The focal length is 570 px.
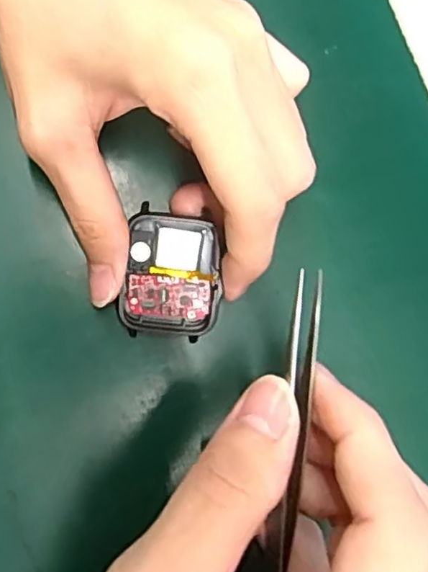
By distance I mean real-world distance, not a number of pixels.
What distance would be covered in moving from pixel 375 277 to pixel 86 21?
5.77 inches

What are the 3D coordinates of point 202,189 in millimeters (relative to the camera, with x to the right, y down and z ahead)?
(-5, -38, 219)

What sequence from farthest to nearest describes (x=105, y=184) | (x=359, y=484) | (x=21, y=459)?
(x=21, y=459)
(x=105, y=184)
(x=359, y=484)

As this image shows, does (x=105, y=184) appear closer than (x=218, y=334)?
Yes

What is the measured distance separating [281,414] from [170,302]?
59 millimetres

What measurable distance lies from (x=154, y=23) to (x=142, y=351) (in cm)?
12.1

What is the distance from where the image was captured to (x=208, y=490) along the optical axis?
0.559 feet

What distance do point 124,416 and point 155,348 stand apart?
26mm

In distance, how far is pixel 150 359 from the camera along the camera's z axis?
0.226 meters

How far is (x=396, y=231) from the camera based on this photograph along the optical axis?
0.242 metres

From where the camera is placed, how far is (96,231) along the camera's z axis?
0.199 metres

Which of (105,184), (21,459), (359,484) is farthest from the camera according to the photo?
(21,459)

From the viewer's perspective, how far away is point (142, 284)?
0.218 metres

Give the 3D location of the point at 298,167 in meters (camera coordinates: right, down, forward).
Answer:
(0.028, -0.041, 0.197)

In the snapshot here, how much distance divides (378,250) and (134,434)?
0.115 metres

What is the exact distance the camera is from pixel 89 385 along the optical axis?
22.2cm

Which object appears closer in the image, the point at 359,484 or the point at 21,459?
the point at 359,484

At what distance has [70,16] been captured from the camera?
0.168 m

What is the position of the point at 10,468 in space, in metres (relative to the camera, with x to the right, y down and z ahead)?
(-0.073, 0.062, 0.215)

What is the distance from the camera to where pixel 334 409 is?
0.183m

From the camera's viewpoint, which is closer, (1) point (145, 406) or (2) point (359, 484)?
(2) point (359, 484)

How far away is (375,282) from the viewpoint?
0.240m

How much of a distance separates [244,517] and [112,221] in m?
0.094
